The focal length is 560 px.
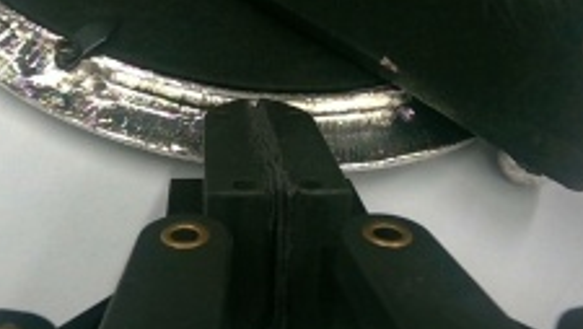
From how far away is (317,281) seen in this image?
0.078 metres

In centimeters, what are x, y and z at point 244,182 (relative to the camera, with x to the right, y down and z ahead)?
(-0.7, 0.3, 7.8)

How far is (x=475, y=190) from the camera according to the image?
117mm

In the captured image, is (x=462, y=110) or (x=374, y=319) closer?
(x=374, y=319)

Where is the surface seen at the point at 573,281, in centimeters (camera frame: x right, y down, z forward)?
(5.1, 2.2, 11.0)

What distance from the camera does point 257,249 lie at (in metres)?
0.076

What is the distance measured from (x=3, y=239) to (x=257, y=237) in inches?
2.24

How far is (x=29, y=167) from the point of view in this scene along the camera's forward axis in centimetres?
10.9

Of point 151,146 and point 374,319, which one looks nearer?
point 374,319

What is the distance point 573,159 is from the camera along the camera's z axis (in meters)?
0.093

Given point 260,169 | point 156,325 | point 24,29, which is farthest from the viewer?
point 24,29

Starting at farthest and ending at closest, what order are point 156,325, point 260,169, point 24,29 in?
point 24,29 > point 260,169 > point 156,325

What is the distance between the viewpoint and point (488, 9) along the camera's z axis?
0.334 ft

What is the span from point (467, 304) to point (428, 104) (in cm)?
4.2

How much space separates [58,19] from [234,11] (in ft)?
0.113

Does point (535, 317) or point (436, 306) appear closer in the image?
point (436, 306)

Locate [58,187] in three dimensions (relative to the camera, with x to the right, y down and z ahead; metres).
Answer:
(-0.047, 0.005, 0.108)

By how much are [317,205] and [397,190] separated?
34 millimetres

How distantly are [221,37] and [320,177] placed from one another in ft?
0.135

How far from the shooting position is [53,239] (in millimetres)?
103

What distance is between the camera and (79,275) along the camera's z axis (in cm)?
10.0

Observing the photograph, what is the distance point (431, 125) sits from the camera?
10.5 centimetres

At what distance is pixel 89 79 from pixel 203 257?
51 millimetres
